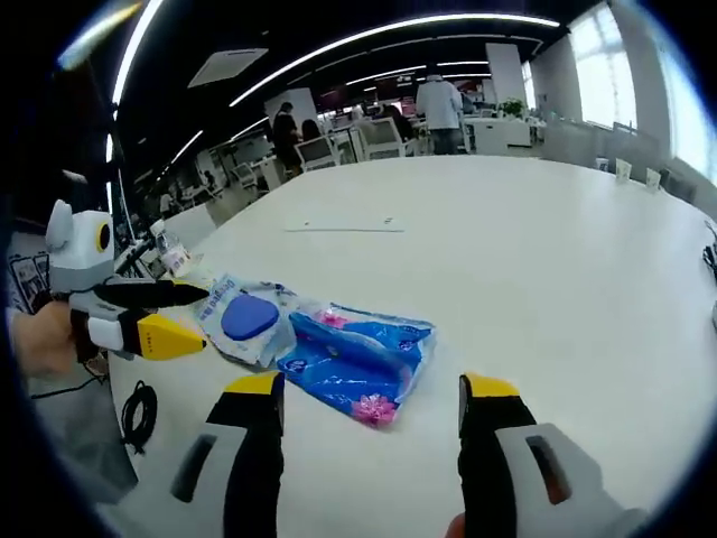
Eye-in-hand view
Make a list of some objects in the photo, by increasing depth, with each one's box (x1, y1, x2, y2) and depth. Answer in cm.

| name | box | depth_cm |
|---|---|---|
| blue plastic packet | [278, 304, 435, 427] | 19.6 |
| white wet wipes pack | [192, 275, 296, 368] | 23.8 |
| clear plastic bottle | [150, 220, 192, 278] | 32.9 |
| green potted plant | [499, 99, 524, 118] | 216.1 |
| white office chair | [473, 122, 508, 156] | 219.1 |
| white office chair | [357, 118, 413, 160] | 235.7 |
| white office chair | [295, 137, 341, 171] | 259.8 |
| white office chair | [231, 163, 259, 201] | 415.9 |

